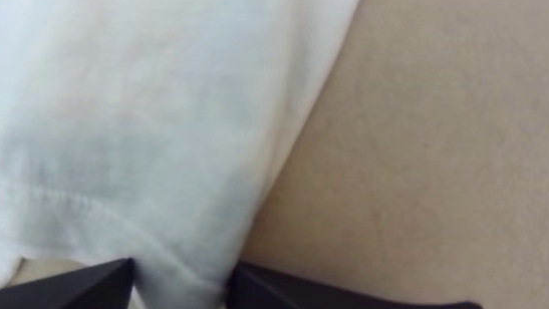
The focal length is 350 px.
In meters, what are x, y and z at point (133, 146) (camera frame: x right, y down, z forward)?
(-0.044, -0.003, 0.102)

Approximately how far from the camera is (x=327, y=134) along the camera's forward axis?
11.2 cm

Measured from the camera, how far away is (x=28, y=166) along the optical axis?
0.097m

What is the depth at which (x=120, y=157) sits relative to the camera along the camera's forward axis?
0.336 ft

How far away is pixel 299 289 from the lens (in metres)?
0.074

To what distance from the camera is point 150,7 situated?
0.331ft

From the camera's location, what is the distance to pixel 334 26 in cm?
10.9

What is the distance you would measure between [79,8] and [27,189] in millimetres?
67

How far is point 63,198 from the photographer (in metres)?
0.100

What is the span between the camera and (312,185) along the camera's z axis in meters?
0.113

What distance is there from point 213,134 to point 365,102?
0.051 metres

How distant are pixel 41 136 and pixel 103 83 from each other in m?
0.029

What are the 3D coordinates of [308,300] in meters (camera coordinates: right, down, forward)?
(0.008, 0.029, 0.065)

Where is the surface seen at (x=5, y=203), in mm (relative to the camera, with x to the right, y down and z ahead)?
(-94, 17, 95)

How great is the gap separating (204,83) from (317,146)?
0.041 m

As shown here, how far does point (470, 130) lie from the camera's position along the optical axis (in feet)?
0.366

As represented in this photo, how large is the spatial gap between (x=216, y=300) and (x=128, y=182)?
0.049 metres

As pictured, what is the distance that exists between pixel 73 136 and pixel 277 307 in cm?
8.3
